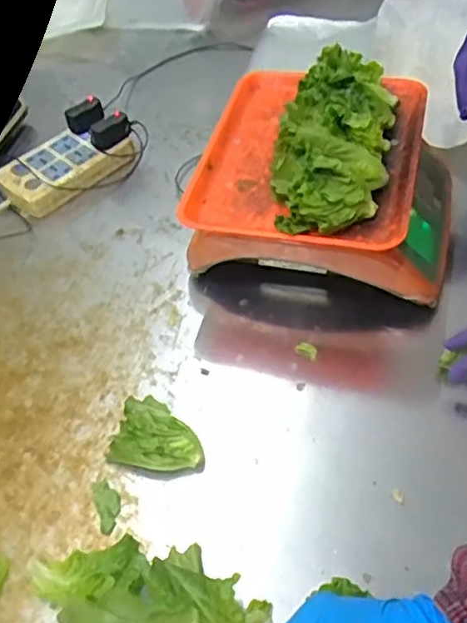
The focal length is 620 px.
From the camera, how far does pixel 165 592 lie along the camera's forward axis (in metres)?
0.466

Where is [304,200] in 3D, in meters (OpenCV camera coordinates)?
(0.068, -0.106, 0.593)

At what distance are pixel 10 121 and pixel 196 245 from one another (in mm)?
451

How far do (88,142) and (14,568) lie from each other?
0.575m

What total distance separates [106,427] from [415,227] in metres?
0.393

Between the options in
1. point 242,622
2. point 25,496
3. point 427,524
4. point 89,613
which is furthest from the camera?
point 25,496

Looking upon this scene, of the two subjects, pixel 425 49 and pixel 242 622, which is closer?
pixel 242 622

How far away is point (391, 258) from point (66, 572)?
422 millimetres

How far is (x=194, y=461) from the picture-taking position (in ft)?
1.912

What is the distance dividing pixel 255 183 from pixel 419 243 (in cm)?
18.9

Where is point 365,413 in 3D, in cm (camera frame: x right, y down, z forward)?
(13.5, 10.4, 62.7)

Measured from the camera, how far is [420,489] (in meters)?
0.558

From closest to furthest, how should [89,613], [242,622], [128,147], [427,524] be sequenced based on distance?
[89,613]
[242,622]
[427,524]
[128,147]

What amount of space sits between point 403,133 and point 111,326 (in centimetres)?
39.4

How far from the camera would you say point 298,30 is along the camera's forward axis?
1.078 meters

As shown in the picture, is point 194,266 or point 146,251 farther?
point 146,251

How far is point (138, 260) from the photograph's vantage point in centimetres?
78.1

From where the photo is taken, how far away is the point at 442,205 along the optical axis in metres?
0.730

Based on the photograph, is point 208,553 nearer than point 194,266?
Yes

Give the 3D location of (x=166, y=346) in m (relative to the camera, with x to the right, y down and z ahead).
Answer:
(-0.074, 0.039, 0.686)

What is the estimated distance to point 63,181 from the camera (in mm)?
847

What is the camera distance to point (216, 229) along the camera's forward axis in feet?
2.060

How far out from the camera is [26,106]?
0.996 meters
